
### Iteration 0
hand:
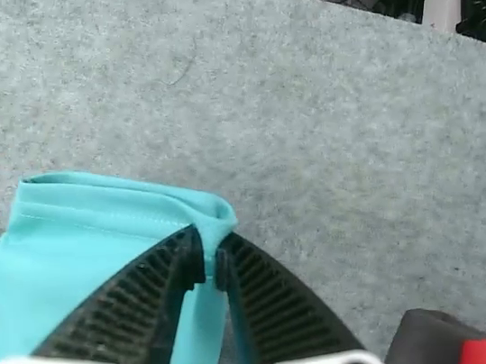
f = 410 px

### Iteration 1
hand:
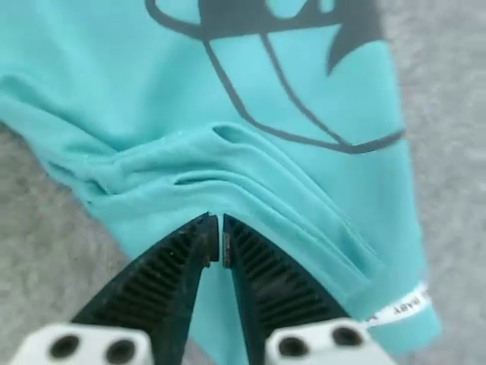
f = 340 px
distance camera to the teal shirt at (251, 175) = 0.144 m
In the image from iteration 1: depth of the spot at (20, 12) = 0.121 m
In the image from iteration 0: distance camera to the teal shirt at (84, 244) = 0.191 m
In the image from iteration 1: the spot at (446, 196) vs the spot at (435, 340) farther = The spot at (435, 340)
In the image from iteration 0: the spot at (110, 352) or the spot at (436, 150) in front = The spot at (110, 352)
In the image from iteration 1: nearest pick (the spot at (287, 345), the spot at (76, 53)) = The spot at (287, 345)
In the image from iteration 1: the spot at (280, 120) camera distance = 0.144 m
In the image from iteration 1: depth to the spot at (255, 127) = 0.144 m
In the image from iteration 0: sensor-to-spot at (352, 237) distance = 0.246 m
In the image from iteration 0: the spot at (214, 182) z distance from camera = 0.248 m
